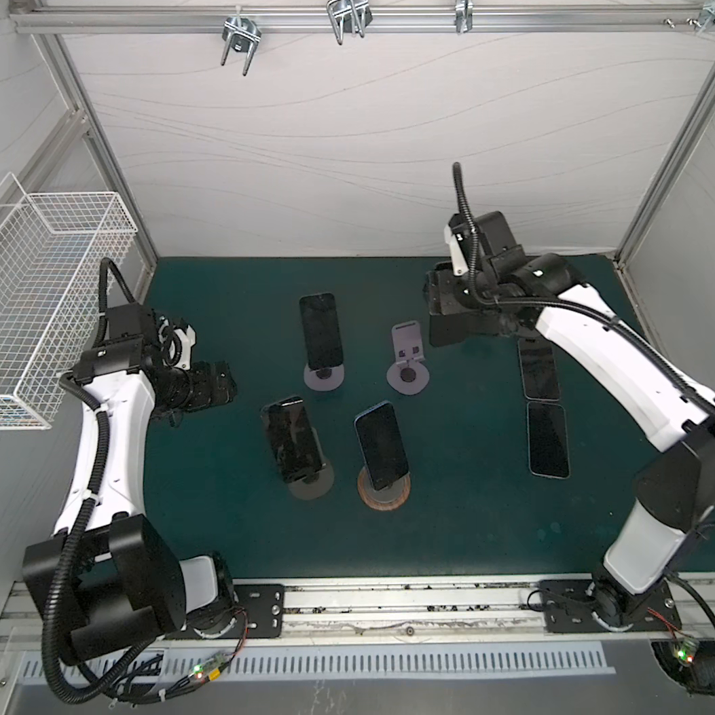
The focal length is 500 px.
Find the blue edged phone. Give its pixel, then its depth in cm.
(378, 435), 78.4 cm
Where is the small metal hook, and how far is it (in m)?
(464, 18), 0.802 m
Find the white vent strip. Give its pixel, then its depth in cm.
(313, 663), 71.2 cm
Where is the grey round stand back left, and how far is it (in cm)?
(330, 379), 102.4 cm
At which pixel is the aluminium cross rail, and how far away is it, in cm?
(713, 17), 79.2 cm
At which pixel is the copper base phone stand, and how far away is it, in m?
(392, 496), 0.863 m
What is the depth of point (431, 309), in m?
0.76
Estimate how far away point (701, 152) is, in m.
1.01
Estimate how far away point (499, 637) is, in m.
0.74
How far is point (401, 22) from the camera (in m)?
0.82
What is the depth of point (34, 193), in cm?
78.5
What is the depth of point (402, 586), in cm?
78.4
